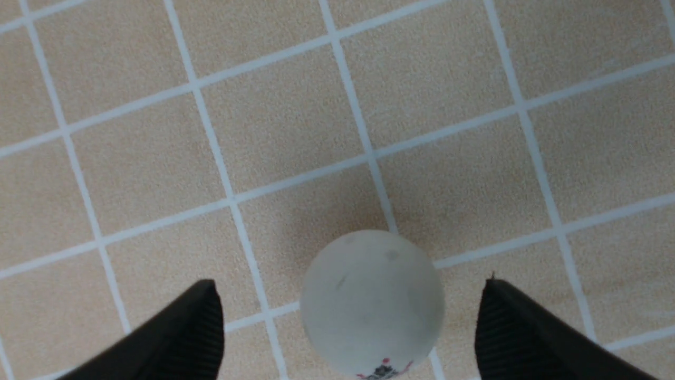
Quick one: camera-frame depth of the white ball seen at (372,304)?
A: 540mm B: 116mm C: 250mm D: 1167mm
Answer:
B: 116mm
